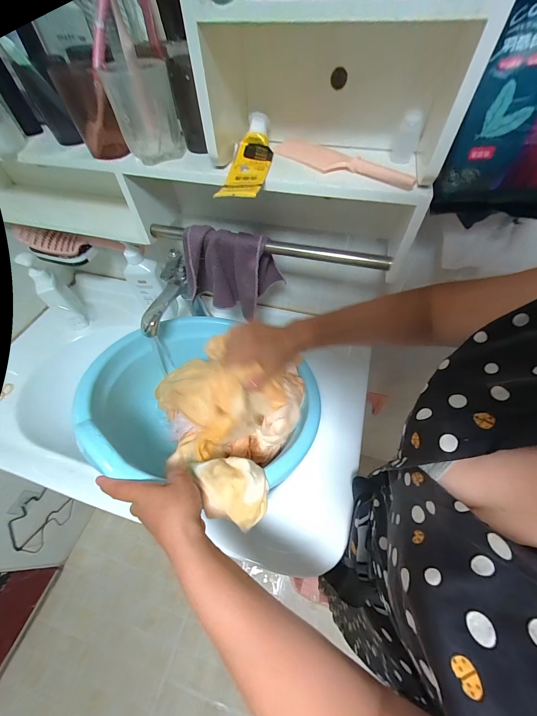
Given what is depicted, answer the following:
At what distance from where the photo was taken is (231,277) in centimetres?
46.8

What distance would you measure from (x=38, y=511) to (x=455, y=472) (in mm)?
1143

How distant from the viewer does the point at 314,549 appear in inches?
15.91

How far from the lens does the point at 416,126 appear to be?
0.296 m

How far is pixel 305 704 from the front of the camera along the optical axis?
0.600 feet

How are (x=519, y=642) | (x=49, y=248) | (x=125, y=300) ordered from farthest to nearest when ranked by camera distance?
(x=125, y=300), (x=49, y=248), (x=519, y=642)

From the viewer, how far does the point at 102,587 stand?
0.960m

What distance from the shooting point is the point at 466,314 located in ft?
1.062

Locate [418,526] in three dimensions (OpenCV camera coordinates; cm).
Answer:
(10.4, 11.7, 18.6)

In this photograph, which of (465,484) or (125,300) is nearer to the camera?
(465,484)

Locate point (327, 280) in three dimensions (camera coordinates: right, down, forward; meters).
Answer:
(0.118, -0.154, 0.535)

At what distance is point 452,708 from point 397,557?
0.232 feet

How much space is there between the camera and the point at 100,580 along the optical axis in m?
0.966

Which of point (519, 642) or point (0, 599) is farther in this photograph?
point (0, 599)

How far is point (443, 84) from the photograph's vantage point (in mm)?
285

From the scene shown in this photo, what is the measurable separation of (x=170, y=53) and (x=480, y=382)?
57.2 centimetres

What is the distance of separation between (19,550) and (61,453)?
2.095 feet

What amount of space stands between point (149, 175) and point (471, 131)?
35.8cm

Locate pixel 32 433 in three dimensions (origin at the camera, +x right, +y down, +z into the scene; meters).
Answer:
(-0.448, 0.144, 0.509)

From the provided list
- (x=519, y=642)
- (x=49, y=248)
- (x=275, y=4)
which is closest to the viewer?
(x=519, y=642)

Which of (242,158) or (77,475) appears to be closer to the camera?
(242,158)

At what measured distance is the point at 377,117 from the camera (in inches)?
11.87

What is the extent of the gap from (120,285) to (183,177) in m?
0.482
